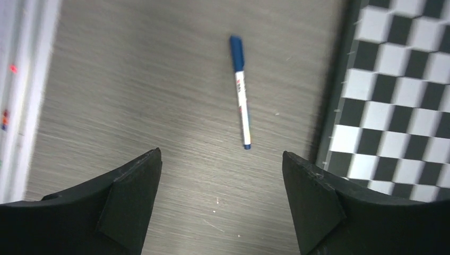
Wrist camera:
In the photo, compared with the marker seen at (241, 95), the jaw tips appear lower.
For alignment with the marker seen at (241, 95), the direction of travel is right.
